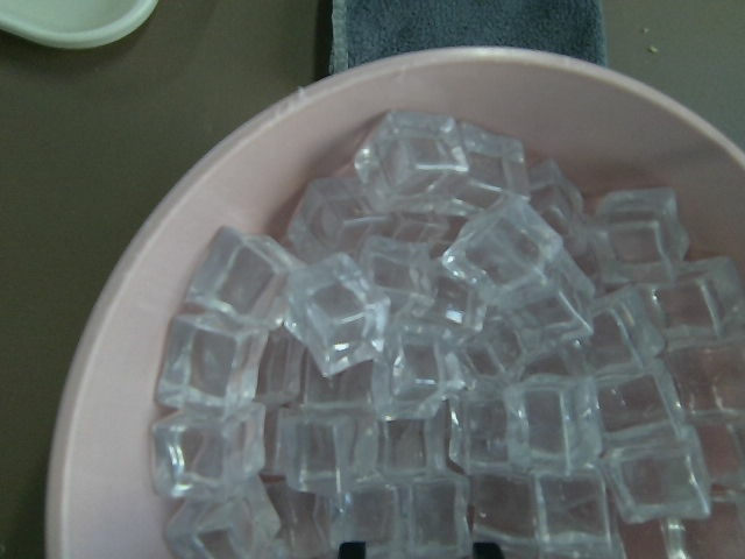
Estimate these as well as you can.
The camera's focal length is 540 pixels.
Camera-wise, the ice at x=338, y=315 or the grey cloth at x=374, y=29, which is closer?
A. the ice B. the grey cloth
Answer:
A
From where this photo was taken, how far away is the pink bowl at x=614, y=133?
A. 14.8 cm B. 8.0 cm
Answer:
A
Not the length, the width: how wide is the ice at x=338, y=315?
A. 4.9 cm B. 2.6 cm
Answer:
B
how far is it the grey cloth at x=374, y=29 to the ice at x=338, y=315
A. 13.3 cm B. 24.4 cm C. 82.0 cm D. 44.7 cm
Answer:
A
